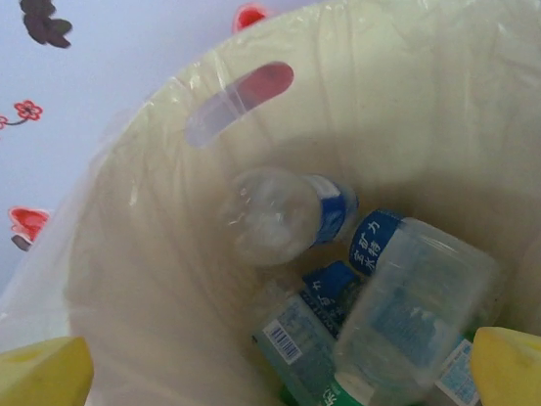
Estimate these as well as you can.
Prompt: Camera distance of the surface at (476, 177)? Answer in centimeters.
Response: approx. 28.2 centimeters

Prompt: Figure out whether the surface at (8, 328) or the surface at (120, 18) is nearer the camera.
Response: the surface at (8, 328)

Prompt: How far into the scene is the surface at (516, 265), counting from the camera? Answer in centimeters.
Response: approx. 27.3 centimeters

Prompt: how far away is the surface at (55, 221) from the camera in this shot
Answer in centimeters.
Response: approx. 18.2 centimeters

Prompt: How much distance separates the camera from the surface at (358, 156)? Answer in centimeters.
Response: approx. 32.9 centimeters

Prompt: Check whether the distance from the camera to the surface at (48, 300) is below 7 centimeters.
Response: no

